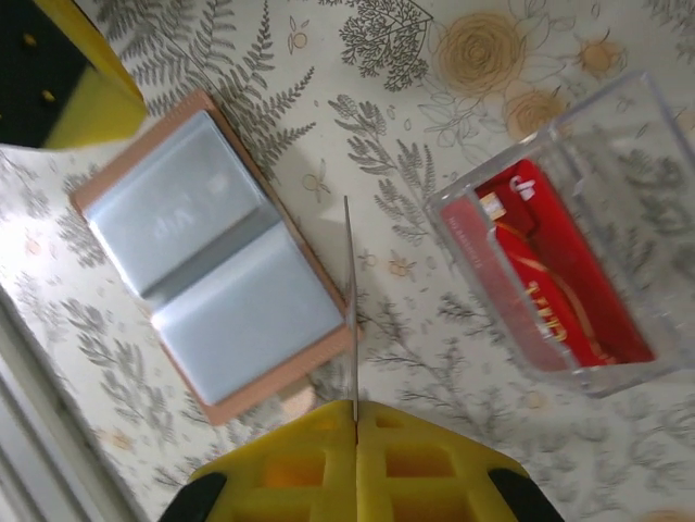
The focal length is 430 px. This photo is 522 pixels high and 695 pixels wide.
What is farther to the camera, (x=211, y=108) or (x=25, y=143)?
(x=211, y=108)

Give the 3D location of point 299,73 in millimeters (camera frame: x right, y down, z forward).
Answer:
(-27, -98, 221)

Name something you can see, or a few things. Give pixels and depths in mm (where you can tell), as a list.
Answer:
- clear box (565, 261)
- credit cards (351, 305)
- holder (212, 283): 228 mm

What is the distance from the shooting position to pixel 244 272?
224 millimetres

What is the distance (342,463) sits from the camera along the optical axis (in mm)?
65

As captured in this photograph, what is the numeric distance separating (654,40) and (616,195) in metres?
0.070

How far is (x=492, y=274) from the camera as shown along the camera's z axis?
19.2cm

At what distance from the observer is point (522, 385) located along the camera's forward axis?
214 millimetres

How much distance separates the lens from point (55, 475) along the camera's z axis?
0.270 m

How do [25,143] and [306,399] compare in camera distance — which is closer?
[25,143]

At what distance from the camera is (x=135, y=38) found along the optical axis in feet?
0.773

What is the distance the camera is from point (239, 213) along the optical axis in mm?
221

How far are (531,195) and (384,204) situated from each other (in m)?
0.076

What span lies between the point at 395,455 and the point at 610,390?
181 millimetres

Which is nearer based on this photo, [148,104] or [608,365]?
[608,365]

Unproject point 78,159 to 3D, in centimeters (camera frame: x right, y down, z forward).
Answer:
(-16.1, -6.0, 24.9)

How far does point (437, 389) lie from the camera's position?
0.222m

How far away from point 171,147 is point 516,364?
0.701ft
